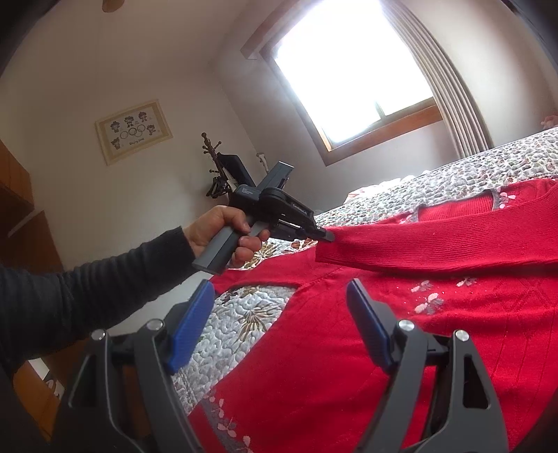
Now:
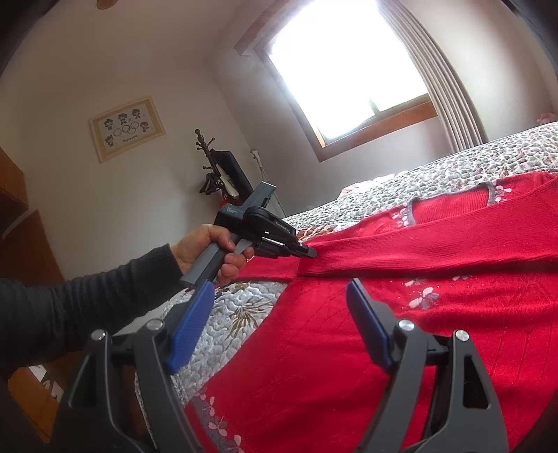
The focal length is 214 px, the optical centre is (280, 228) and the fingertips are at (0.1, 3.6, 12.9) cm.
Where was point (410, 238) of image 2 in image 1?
[416, 243]
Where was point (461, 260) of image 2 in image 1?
[464, 263]
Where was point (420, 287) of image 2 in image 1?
[425, 293]
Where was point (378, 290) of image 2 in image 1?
[385, 295]
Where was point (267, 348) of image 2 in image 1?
[276, 352]
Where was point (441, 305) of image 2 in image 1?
[445, 311]
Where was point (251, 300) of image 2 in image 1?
[259, 305]
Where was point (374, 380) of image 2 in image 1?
[380, 382]
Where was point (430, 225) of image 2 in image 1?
[435, 230]
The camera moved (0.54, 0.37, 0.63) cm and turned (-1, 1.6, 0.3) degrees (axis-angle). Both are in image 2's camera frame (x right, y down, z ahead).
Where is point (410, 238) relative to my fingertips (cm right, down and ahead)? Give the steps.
Same point in image 1: (416, 243)
Lens distortion: too large to triangulate
Estimated depth ≈ 26.1 cm
Right of the camera ≈ 18.2 cm
Down from the camera ≈ 1.4 cm
From the fingertips = (right, down, depth) − fingertips = (18.2, 1.4, 26.1) − (0.1, 3.6, 12.9) = (18.1, -2.2, 13.2) cm
Between the fingers? no
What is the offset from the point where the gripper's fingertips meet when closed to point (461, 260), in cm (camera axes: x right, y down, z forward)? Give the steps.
Same point in image 1: (464, 263)
Lens distortion: too large to triangulate
Estimated depth ≈ 16.5 cm
Right of the camera ≈ 19.2 cm
Down from the camera ≈ 3.4 cm
From the fingertips = (right, down, depth) − fingertips = (19.2, 3.4, 16.5) − (0.1, 3.6, 12.9) = (19.1, -0.2, 3.6) cm
Between the fingers? no
